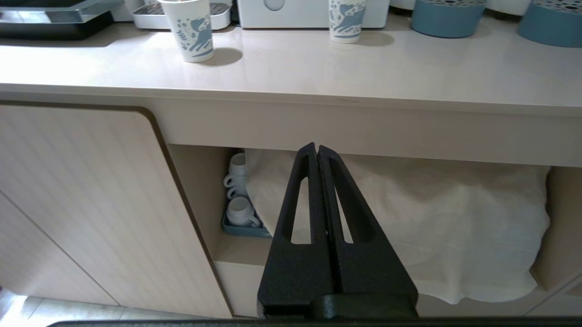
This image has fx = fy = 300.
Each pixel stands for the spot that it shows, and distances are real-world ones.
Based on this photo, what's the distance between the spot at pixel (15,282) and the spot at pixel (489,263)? 1.474 m
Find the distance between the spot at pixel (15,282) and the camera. 1.013 m
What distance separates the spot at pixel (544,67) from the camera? 0.452 m
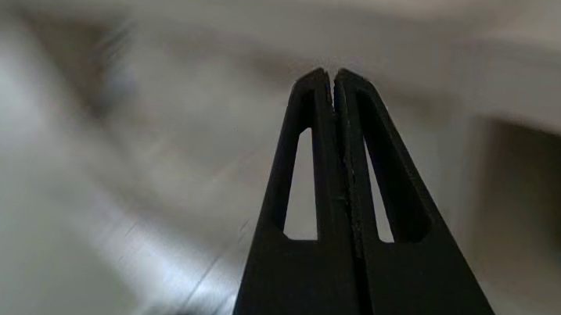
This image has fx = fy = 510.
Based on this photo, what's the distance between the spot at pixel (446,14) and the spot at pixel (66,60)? 0.863 m
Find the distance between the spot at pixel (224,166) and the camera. 0.992 m
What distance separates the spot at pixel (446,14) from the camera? 0.402 m
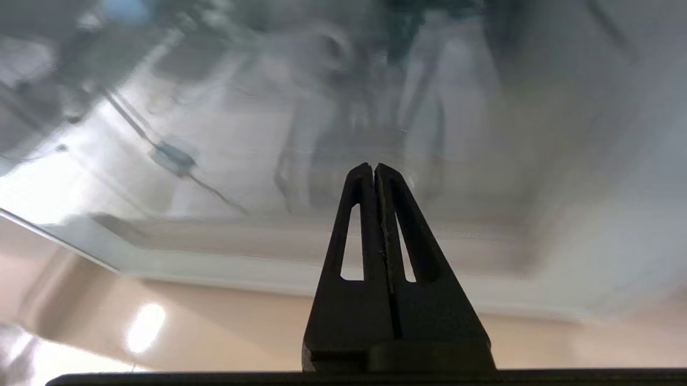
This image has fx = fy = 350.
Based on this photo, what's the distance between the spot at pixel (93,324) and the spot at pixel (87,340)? 0.013 m
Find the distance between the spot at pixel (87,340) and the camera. 0.294 m
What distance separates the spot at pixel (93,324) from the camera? 0.300 m
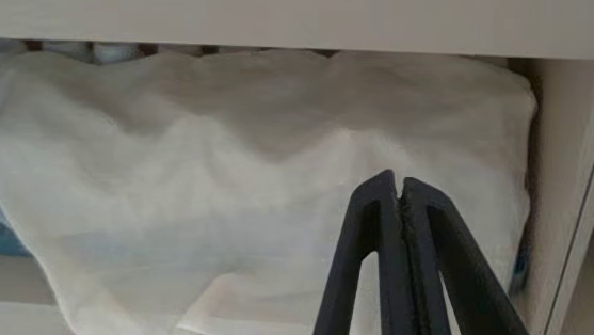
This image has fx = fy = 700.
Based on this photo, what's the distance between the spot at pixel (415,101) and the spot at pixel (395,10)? 0.284 m
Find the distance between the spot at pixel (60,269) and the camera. 0.910 m
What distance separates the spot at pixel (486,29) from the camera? 0.580 m
